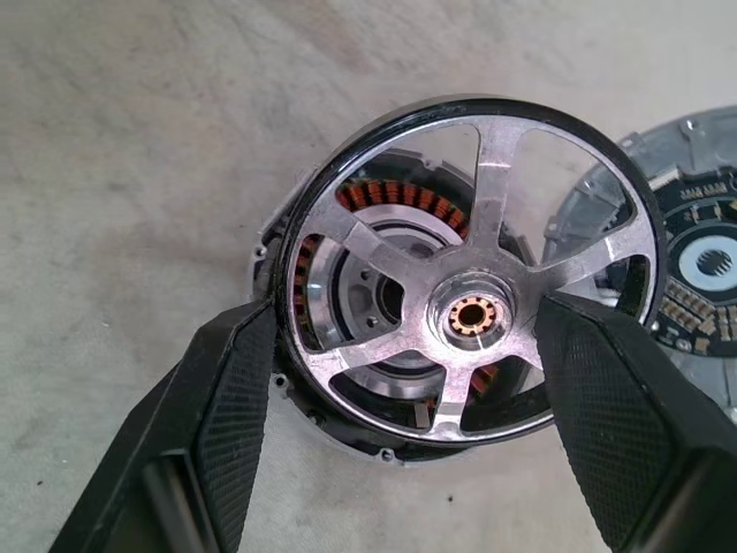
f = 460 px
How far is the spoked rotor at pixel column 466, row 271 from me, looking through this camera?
Around 9.7cm
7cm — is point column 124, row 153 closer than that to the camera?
No
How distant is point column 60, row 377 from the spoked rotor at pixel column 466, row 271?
Around 10.8cm
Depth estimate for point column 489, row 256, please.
Around 9.7cm
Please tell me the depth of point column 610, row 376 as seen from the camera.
Around 7.1cm
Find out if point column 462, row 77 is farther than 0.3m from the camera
No
